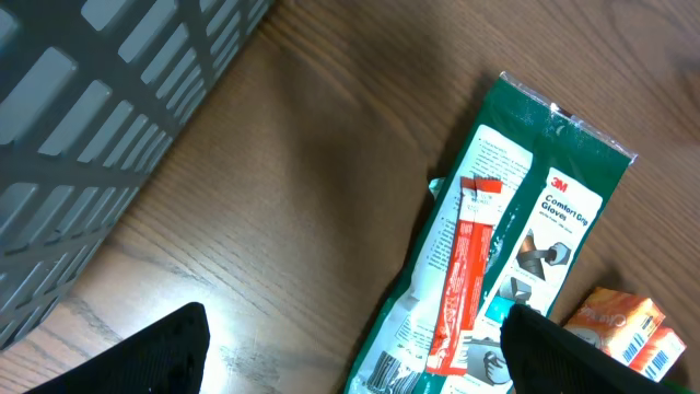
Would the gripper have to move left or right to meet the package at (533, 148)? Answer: Right
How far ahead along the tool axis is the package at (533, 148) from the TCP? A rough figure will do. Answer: 19 centimetres
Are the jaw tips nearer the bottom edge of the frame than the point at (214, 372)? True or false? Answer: False
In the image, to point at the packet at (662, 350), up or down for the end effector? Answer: Down
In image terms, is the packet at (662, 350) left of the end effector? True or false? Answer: False
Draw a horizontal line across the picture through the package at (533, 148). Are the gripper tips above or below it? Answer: Below
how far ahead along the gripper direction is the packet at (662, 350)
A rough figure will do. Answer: 13 centimetres
